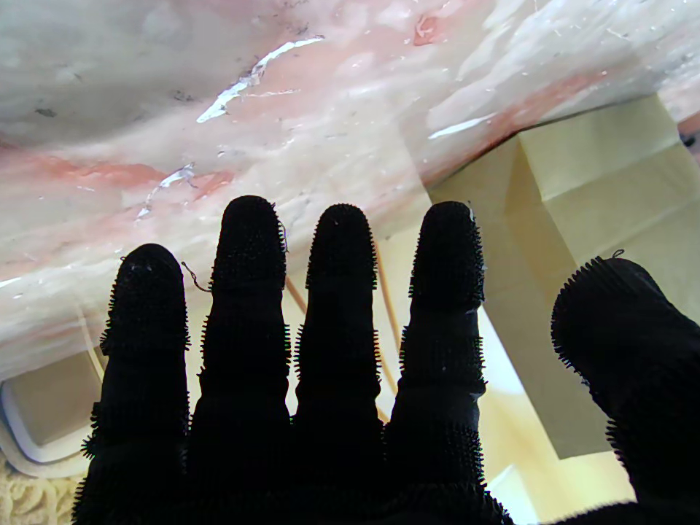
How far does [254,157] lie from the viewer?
154 millimetres

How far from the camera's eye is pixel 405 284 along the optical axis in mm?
682

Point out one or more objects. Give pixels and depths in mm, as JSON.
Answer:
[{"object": "bag", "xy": [629, 219], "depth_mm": 323}]

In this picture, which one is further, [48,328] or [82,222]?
[48,328]

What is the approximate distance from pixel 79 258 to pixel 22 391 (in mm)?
393

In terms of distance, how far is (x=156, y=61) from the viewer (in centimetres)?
8.7

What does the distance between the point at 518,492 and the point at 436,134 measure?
2.117 ft

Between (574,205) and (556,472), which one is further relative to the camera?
(556,472)

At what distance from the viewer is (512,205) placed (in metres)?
0.32

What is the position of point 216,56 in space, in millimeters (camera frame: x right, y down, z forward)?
(-32, -49, 94)

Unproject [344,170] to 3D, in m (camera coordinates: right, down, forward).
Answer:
(-0.003, -0.049, 0.213)

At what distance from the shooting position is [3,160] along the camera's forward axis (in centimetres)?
9.4

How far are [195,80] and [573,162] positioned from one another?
305mm

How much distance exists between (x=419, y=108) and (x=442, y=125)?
0.135 feet

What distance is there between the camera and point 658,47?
24.5 cm

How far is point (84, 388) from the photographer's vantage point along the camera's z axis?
457mm

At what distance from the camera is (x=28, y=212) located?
0.398 ft

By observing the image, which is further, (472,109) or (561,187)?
(561,187)
